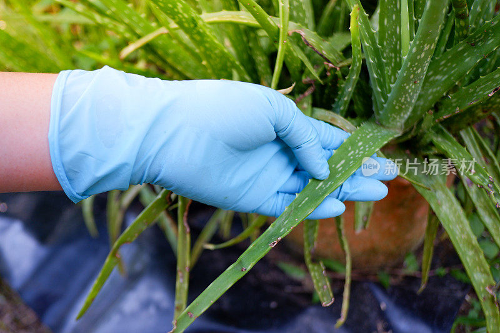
**I'd like to know the width of the blue latex glove. Answer in meters. Leave out the unit.**
0.076

**Estimate the physical length of the blue latex glove from the picture. Answer in meters. Leave out the unit.**
0.227

**Report the longest visible dimension of the glove cuff. Answer in meters. Leave out the unit.**
0.079

**How far off is the glove cuff from whoever took this picture? Answer in meters. Leave out the unit.**
0.244

